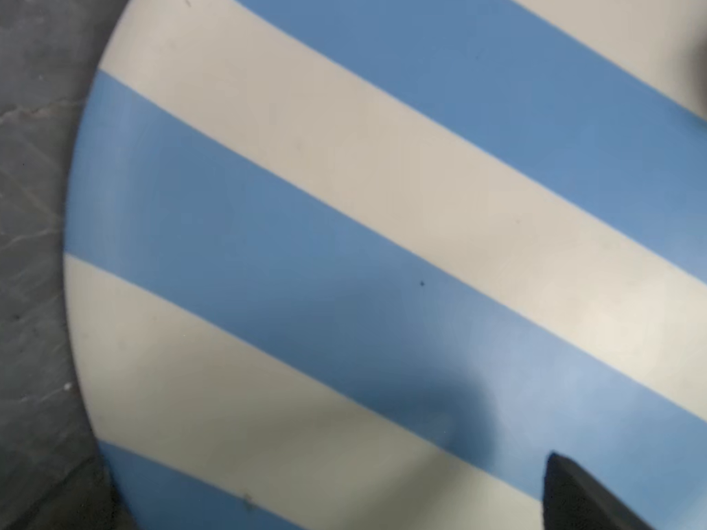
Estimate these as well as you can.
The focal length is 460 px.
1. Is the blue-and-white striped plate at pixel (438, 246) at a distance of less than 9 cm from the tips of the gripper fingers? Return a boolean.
true
